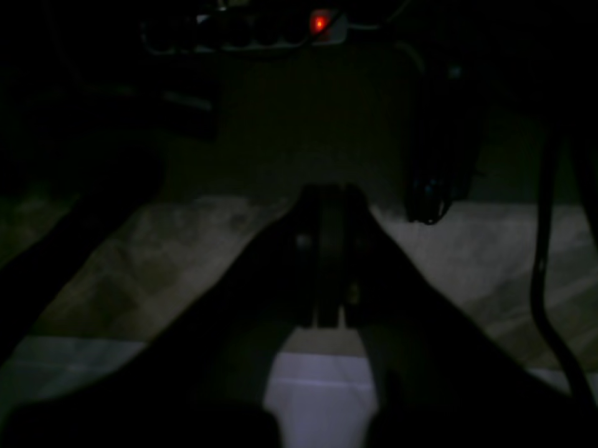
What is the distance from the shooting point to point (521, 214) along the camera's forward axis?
702mm

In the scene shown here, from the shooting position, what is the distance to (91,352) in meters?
1.096

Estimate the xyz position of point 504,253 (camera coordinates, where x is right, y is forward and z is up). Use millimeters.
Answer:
(488, 766, -70)

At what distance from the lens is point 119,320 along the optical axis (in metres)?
1.093

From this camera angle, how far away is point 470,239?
2.490 feet

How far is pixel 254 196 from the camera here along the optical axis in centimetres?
77.6

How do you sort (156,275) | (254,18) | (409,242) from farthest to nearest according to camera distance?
(156,275) → (409,242) → (254,18)

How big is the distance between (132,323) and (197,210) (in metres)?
0.517

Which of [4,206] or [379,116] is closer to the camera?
[379,116]

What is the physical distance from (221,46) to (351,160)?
321mm

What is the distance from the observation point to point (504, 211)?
0.704 metres

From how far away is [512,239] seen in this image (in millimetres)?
742

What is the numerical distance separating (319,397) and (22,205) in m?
0.902

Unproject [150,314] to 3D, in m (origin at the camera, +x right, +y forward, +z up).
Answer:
(-0.446, 1.054, -0.274)

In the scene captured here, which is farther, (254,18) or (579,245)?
(579,245)

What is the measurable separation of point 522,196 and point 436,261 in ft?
0.779

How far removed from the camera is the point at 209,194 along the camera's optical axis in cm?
78.7
